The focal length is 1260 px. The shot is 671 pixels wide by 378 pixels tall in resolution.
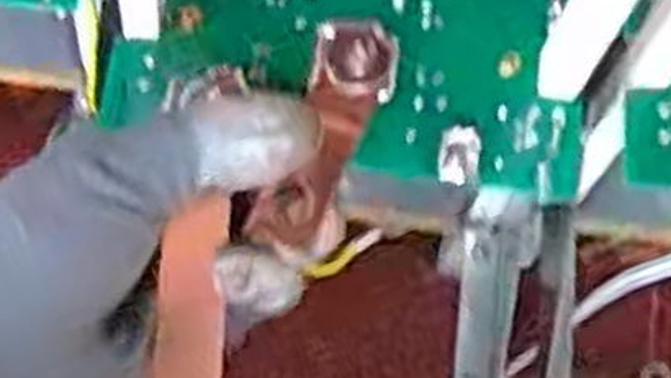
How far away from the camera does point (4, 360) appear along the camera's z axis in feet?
1.028

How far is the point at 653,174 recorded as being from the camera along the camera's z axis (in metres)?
0.350

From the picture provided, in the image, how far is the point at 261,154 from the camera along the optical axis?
12.38 inches

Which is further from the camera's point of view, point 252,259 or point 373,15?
point 373,15

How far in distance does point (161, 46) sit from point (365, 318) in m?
0.173

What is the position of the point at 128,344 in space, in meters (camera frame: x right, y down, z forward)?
(-0.053, 0.040, 0.322)

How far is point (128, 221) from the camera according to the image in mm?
314

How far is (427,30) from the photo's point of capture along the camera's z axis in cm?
35.8

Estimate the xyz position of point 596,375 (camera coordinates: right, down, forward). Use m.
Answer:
(0.098, 0.070, 0.488)

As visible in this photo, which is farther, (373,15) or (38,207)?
(373,15)

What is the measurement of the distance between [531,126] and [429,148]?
0.029 meters

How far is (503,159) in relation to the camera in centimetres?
34.7

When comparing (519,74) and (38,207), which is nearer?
(38,207)

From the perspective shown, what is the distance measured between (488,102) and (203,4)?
0.278 ft

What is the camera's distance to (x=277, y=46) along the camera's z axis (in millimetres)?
353

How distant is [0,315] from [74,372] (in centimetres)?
2.4

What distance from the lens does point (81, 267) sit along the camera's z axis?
314 mm

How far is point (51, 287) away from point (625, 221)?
0.738 feet

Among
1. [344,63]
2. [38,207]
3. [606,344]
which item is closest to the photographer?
[38,207]

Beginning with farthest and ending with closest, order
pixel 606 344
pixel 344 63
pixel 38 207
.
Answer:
pixel 606 344 → pixel 344 63 → pixel 38 207

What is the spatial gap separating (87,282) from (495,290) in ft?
0.555

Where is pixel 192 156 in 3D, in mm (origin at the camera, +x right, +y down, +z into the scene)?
(-36, -8, 312)

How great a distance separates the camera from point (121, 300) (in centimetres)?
31.9
